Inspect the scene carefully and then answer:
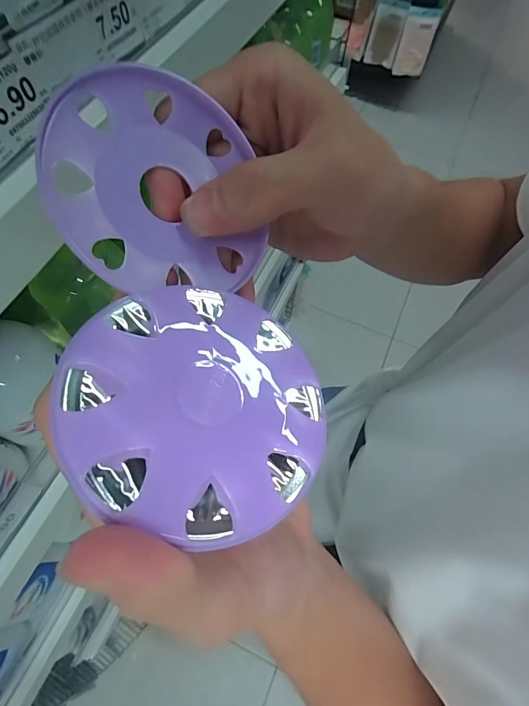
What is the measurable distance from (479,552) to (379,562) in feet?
0.30

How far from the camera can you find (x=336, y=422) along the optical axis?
458 mm

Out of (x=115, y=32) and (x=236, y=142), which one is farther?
(x=115, y=32)

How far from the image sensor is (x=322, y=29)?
0.59 meters

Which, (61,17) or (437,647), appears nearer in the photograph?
(61,17)

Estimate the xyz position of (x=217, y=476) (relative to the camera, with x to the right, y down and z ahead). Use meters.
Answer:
(-0.012, 0.031, 0.097)

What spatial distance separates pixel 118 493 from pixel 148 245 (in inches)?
3.01

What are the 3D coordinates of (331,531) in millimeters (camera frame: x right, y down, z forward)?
(67, 178, 384)

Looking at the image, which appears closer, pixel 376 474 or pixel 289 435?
pixel 289 435

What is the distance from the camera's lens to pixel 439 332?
13.41 inches

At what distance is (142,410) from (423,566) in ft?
0.70

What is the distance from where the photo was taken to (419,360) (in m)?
0.35

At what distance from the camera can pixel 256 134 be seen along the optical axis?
0.15m

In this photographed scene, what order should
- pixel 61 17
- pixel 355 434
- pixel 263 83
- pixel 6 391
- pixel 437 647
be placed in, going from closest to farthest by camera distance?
pixel 263 83 → pixel 61 17 → pixel 437 647 → pixel 6 391 → pixel 355 434

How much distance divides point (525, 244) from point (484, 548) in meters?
0.20

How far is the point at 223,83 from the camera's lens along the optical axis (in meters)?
0.13

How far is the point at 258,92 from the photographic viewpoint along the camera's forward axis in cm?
13.6

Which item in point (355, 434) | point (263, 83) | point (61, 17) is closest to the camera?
point (263, 83)

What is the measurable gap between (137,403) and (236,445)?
2.7cm

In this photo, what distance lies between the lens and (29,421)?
29.9 centimetres

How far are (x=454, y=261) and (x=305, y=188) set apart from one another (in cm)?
23.0

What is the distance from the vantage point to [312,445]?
10.9cm

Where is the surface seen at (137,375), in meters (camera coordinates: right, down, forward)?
(-0.032, 0.006, 0.098)
